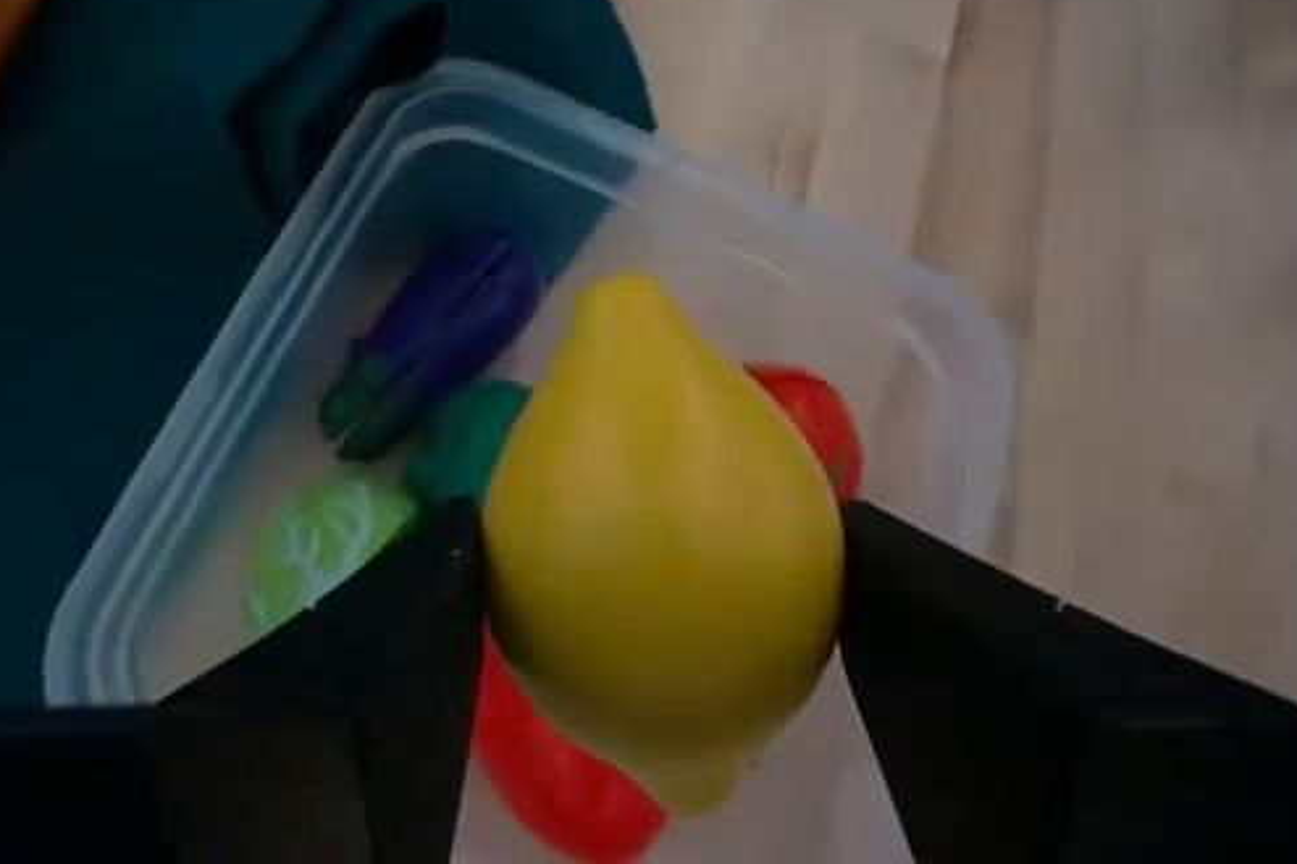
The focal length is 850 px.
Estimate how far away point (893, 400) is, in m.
0.280
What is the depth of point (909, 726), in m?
0.083
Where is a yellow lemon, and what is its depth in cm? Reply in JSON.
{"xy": [660, 529], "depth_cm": 8.8}
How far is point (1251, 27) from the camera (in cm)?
38.7
